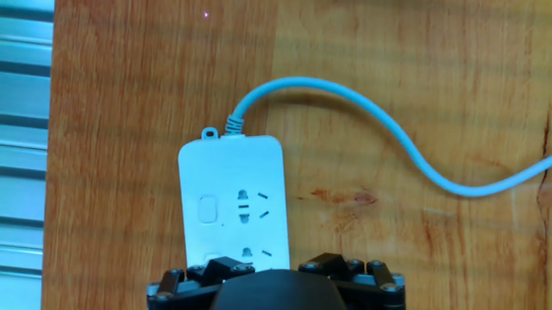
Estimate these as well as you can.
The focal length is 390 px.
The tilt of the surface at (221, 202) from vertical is 88 degrees.
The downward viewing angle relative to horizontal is 85 degrees.
